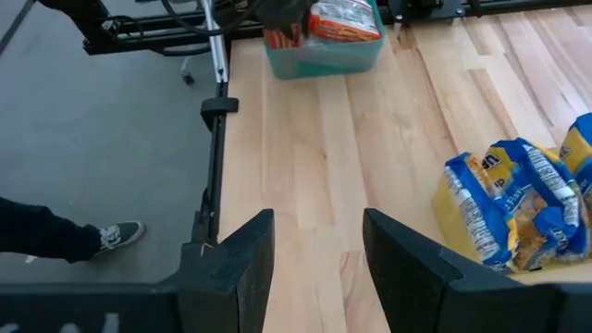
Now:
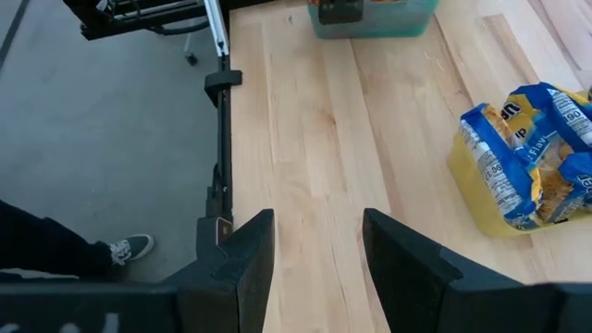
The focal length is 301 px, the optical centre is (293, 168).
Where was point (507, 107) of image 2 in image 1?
[488, 158]
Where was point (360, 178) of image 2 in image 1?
[346, 214]
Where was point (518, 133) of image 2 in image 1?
[497, 183]
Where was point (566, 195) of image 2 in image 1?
[540, 246]
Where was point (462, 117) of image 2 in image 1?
[447, 164]
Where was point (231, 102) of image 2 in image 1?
[226, 128]
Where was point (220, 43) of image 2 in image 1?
[220, 71]
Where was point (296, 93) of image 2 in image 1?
[290, 125]
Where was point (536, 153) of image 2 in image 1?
[514, 202]
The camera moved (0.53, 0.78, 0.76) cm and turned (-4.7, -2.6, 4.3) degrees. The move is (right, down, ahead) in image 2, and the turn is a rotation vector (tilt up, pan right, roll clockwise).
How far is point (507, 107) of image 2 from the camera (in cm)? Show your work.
Match in image 1: (488, 158)
Lens distortion: small
With the camera's turn undone = (488, 158) rotated by (4.7, 2.6, -4.3) degrees = (507, 117)
Shift in y = 117 - 107 = 10 px
Pixels from centre = 117 - 168 = -51 px
Depth = (focal length · move down - pixels from centre · move ahead) / shift = (301 · 0.78 - (-51) · 0.76) / 10 = (234.78 - (-38.76)) / 10 = 273.54 / 10 = 27.4 cm
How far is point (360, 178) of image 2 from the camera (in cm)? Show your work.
Match in image 1: (346, 214)
Lens distortion: small
With the camera's turn undone = (346, 214) rotated by (4.7, 2.6, -4.3) degrees = (362, 185)
Shift in y = 185 - 178 = 7 px, too small to triangulate
Depth ≈ 38.1 cm
